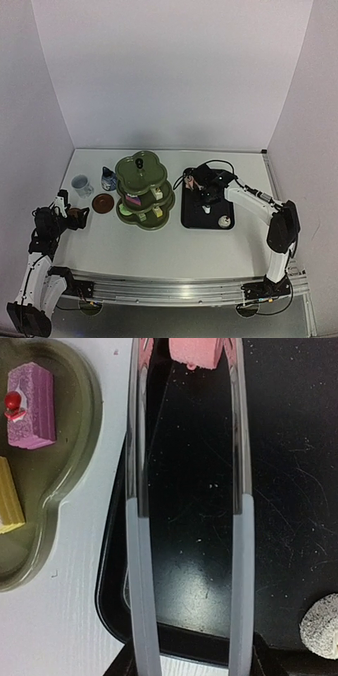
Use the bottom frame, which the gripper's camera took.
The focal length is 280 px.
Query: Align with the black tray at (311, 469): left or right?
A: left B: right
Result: B
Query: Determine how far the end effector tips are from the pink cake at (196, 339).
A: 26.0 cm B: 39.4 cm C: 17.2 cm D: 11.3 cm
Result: C
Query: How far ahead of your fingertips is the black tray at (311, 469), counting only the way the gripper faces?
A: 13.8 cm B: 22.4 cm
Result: A
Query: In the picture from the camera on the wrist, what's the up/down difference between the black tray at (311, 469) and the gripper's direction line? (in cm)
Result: up by 1.9 cm
